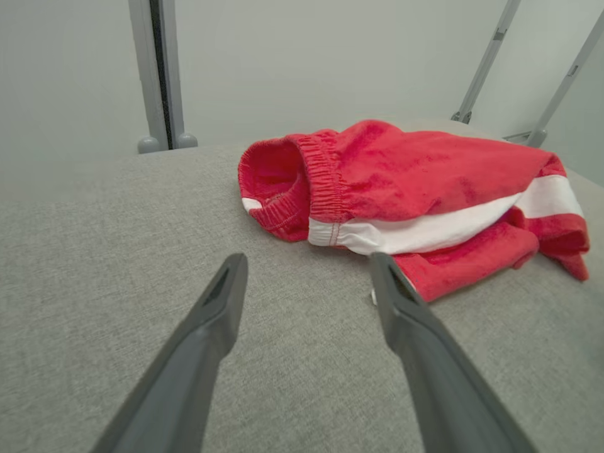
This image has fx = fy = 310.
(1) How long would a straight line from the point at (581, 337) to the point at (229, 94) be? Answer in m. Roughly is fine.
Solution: My estimate is 0.65 metres.
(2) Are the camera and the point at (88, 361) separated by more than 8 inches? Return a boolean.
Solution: False
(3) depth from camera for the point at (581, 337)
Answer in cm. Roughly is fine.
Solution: Somewhere near 19 centimetres.
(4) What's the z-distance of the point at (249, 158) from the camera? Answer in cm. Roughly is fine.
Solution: Close to 23 centimetres.
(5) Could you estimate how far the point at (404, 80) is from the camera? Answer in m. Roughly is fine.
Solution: About 0.86 metres.
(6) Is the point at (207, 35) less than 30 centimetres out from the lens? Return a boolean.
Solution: False
